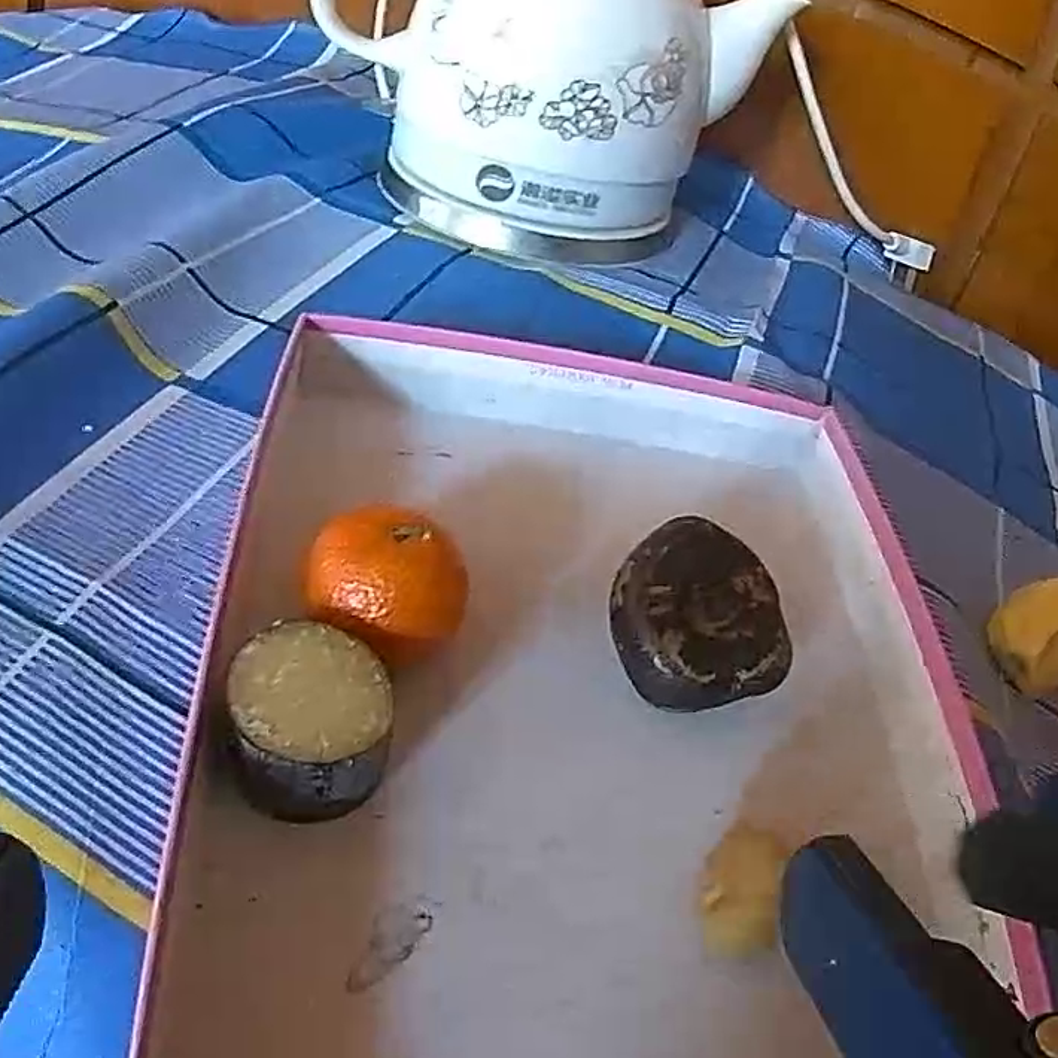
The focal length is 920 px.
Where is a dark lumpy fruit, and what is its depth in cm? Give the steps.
Pixel: (695, 607)
Opposite edges: (669, 520), (720, 704)
Apparent size = sqrt((720 - 669)**2 + (704 - 520)**2) = 191 px
Real size ~ 4.9 cm
Depth = focal length * real size / apparent size = 920 * 4.9 / 191 = 23.6 cm
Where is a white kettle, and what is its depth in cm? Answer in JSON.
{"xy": [562, 63], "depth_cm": 34.1}
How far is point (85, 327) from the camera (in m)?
0.286
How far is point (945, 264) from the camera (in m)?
0.492
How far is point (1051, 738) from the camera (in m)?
0.252
